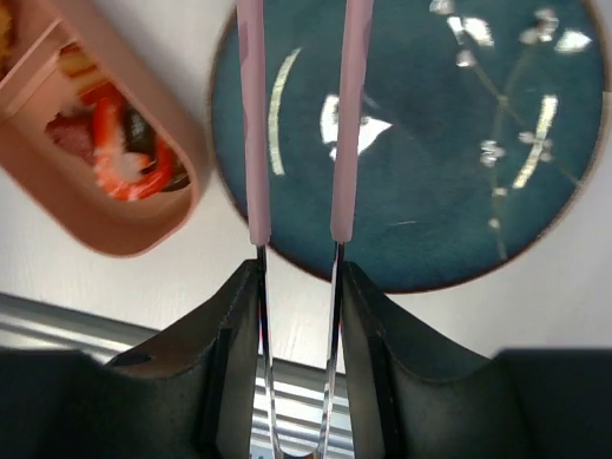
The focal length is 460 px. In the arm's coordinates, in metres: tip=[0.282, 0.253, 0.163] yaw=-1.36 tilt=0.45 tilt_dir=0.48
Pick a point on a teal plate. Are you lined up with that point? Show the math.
Teal plate: at (485, 117)
Going straight down, the gripper lands at: (332, 142)
Gap right in the picture: about 0.087 m
Gap up in the picture: about 0.017 m
Picture right, in the arm's axes = (cos(yaw), sin(yaw)) = (cos(-1.36), sin(-1.36)) = (0.209, -0.978)
Picture up, in the arm's axes = (-sin(yaw), cos(yaw)) = (0.978, 0.209)
Move = gap right * picture right + gap up * picture up = 0.087 * (0.209, -0.978) + 0.017 * (0.978, 0.209) = (0.035, -0.082) m
Target = tip + move = (0.282, 0.253) + (0.035, -0.082) = (0.317, 0.171) m
Length of the move = sqrt(0.035^2 + (-0.082)^2) = 0.089 m
Lined up (within 0.02 m)? 0.089 >= 0.02, so no
